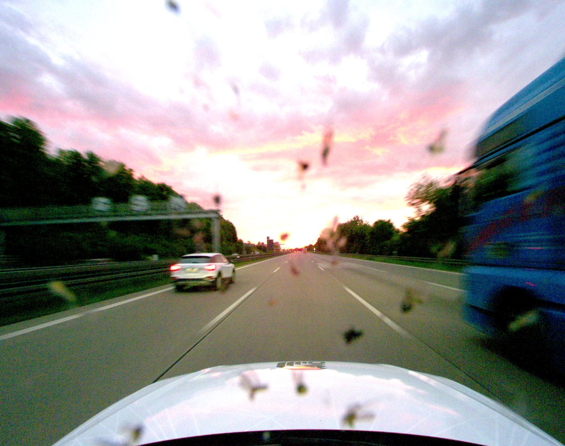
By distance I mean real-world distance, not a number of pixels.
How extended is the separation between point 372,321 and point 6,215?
41557 mm

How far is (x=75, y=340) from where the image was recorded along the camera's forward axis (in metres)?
5.24

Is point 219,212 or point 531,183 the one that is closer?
point 531,183

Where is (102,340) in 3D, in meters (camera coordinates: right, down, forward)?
(-3.11, 2.03, 5.18)

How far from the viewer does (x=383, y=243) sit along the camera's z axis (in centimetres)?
5049

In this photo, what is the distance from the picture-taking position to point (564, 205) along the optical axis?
2.94m

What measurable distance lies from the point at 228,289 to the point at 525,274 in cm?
996

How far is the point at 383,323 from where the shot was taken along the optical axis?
5881 mm

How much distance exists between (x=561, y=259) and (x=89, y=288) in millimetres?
12583

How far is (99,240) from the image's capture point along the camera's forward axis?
171 feet

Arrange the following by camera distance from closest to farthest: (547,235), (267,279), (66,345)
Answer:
(547,235) < (66,345) < (267,279)

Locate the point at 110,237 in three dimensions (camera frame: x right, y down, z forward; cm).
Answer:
(-2983, 275, 5367)

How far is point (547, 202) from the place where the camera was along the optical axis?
125 inches

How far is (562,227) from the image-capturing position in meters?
2.96

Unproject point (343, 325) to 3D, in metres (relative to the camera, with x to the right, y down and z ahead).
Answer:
(1.23, 2.03, 5.76)

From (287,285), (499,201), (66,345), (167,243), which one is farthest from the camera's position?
(167,243)

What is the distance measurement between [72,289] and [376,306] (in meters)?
9.57

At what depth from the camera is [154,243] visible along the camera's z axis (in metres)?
73.7

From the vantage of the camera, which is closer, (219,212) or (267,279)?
(267,279)

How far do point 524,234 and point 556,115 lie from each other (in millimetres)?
1307

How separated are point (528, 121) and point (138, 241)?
73.4 metres

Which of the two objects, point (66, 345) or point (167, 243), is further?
point (167, 243)

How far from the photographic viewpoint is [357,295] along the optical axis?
9428mm
